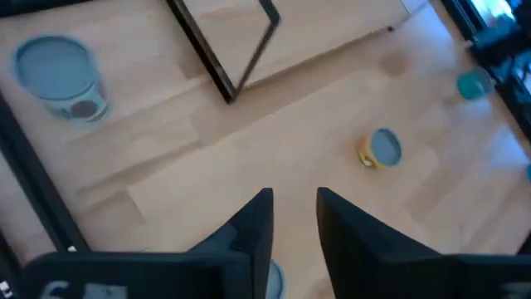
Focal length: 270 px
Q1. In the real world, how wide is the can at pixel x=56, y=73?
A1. 6.3 cm

